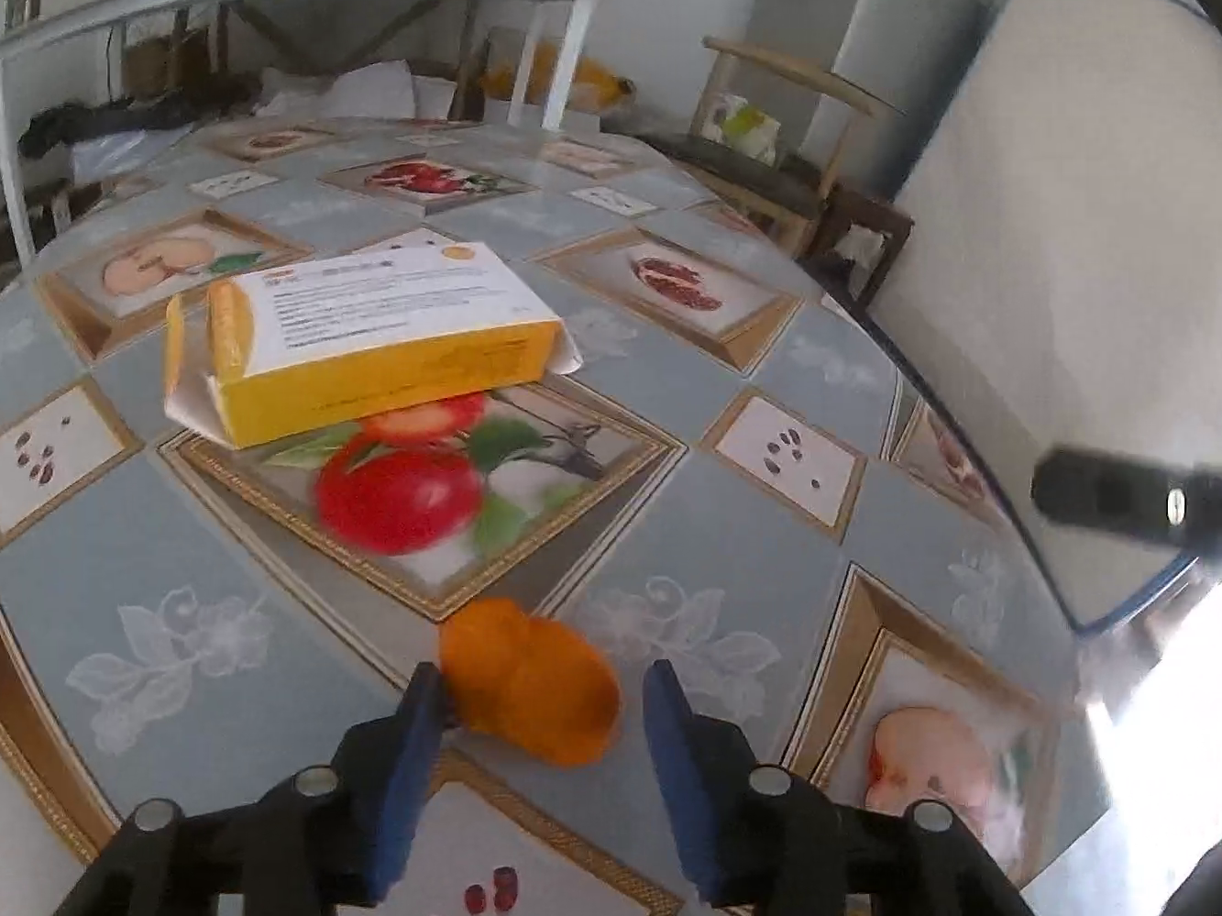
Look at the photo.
[request] Would you mind estimating how wide the orange peel is?
[reply] about 0.03 meters
[request] Estimate the actual length of the orange peel.
[reply] about 0.04 meters
[request] Identify the one closer to the camera: the orange peel or the yellow carton.
[reply] the orange peel
